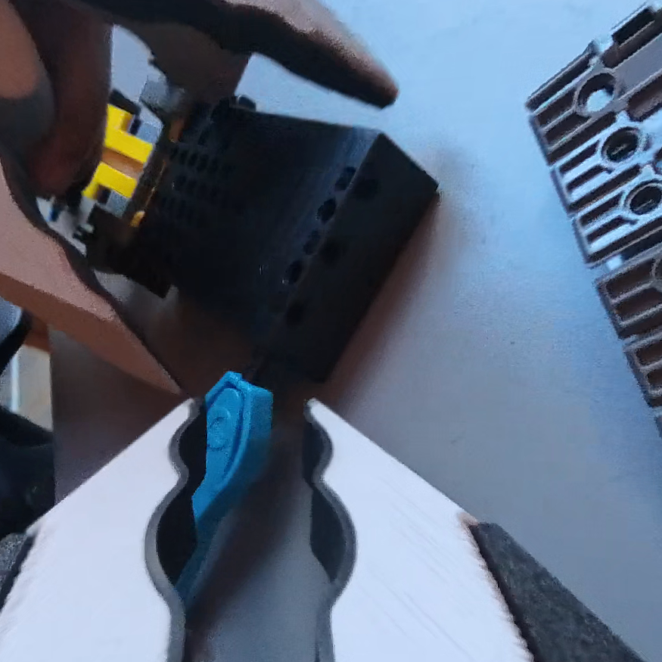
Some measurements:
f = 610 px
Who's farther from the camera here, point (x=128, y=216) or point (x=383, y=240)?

Point (x=128, y=216).

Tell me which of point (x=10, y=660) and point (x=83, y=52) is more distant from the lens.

Point (x=83, y=52).

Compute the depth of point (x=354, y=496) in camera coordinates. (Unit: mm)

100 millimetres.

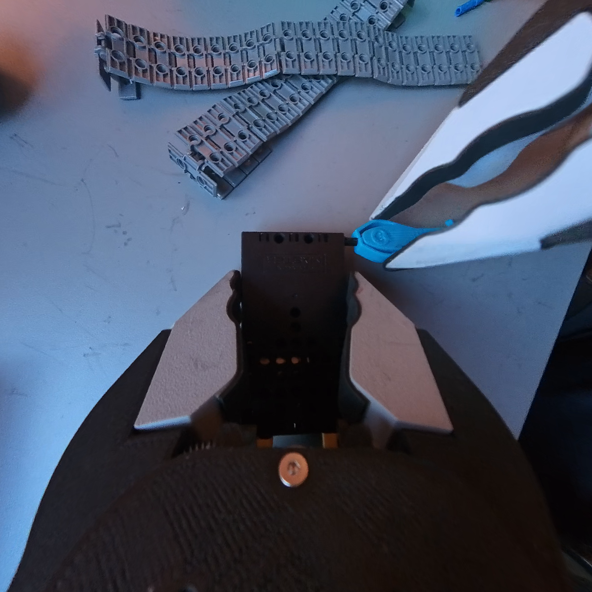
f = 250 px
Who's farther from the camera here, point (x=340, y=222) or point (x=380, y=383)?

Point (x=340, y=222).

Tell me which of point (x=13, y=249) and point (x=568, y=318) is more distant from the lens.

Point (x=568, y=318).

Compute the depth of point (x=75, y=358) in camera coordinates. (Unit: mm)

143 millimetres.

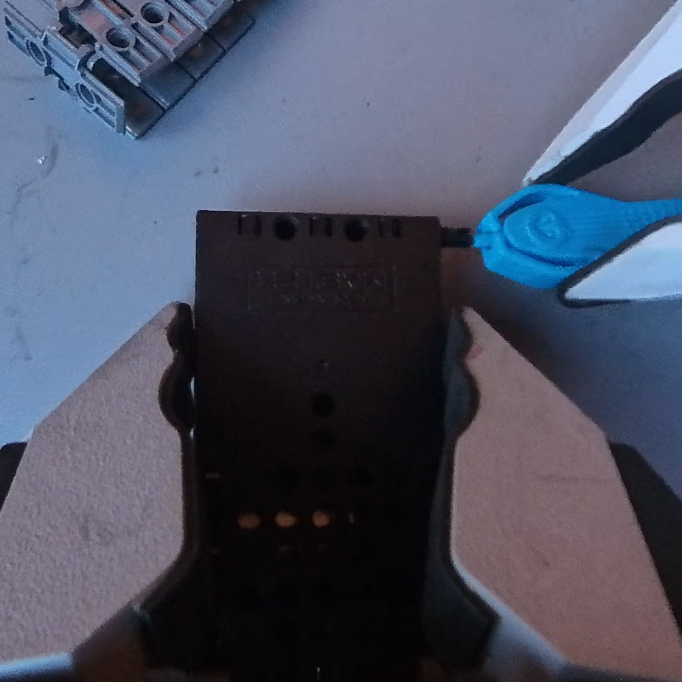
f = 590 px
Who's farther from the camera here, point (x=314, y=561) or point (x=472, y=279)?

Point (x=472, y=279).

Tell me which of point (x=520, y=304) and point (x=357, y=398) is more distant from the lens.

Point (x=520, y=304).

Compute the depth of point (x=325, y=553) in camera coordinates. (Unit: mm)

127 millimetres.

